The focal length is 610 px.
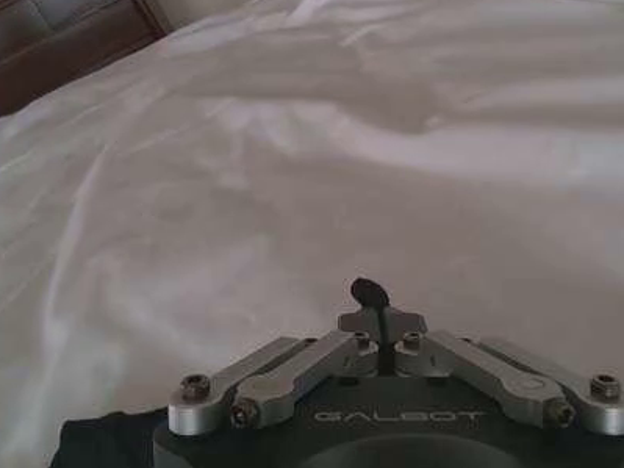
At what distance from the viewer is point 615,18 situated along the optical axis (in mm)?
369

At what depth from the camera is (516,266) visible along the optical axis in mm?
260

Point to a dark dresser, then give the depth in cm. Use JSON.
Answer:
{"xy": [11, 38], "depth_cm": 256.5}

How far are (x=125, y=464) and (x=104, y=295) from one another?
15.3 centimetres

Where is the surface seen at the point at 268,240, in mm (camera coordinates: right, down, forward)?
(-25, 3, 367)

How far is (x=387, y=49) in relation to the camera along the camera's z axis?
21.23 inches

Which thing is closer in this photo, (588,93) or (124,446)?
(124,446)

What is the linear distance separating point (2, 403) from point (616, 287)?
12.63 inches

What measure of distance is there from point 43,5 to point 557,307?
109.21 inches

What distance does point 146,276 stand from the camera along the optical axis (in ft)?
1.28

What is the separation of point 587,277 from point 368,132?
0.20 metres

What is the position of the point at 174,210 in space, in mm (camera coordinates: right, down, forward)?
(-98, -18, 448)

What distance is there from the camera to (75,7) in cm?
255.4

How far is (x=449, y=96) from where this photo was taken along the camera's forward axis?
0.38 meters

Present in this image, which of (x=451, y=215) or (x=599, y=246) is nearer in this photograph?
(x=599, y=246)

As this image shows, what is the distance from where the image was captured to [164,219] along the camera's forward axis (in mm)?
443

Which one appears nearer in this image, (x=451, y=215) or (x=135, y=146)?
(x=451, y=215)

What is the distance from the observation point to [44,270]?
47.2 cm
